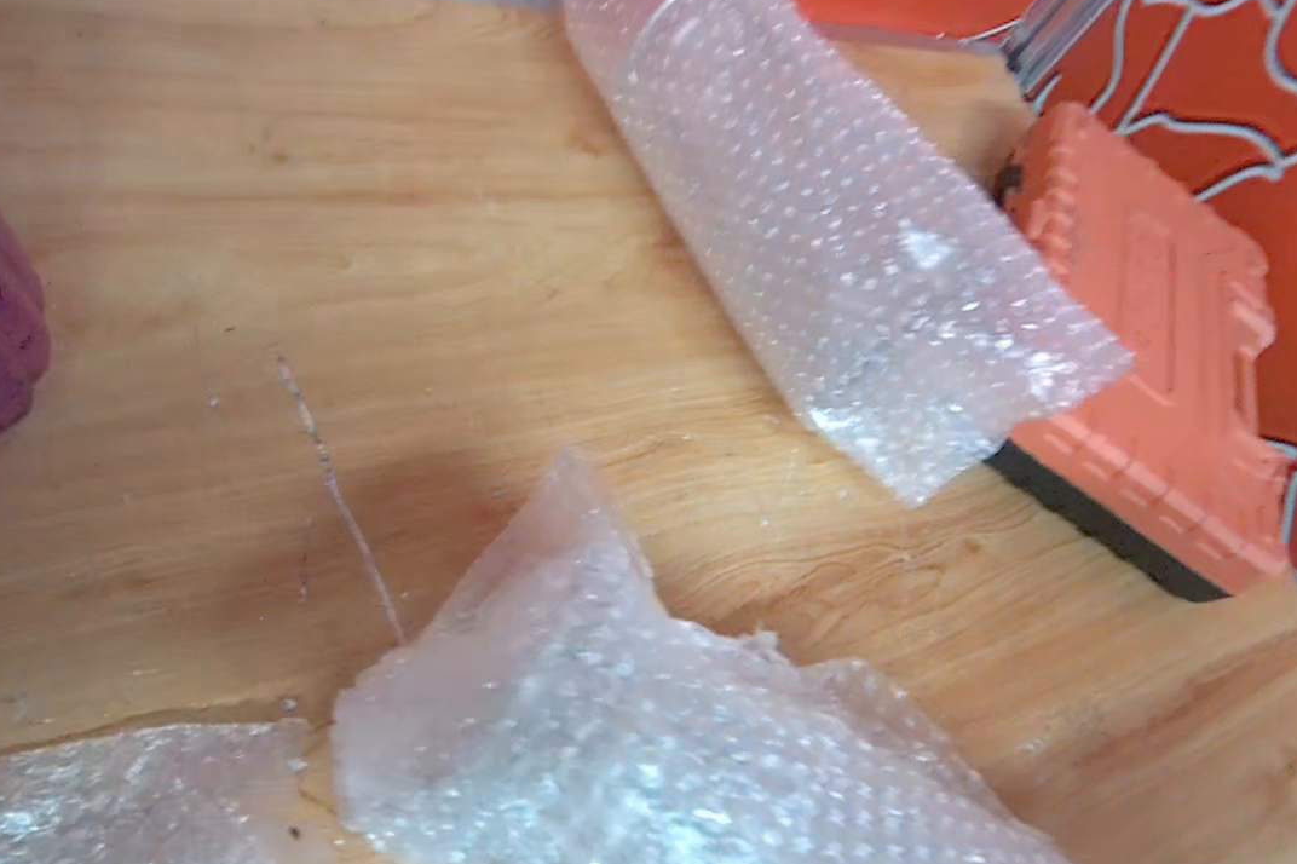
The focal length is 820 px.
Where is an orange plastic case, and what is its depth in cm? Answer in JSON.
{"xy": [1166, 455], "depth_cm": 42.3}
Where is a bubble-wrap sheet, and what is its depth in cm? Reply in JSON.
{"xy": [916, 334], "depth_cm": 32.4}
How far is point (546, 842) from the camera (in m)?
0.204
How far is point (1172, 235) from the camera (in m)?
0.515
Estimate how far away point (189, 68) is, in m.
0.340
